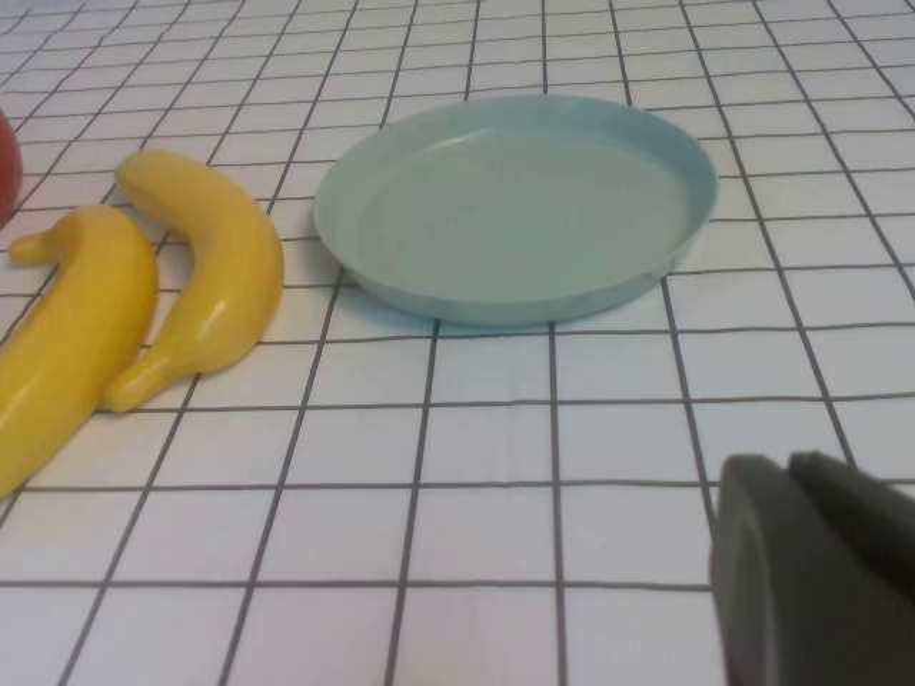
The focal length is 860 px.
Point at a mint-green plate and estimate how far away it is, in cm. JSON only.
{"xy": [535, 207], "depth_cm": 46.5}
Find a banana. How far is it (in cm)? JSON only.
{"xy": [220, 315], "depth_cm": 37.2}
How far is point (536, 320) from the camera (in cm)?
38.3
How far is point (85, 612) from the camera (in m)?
0.294
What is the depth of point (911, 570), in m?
0.087
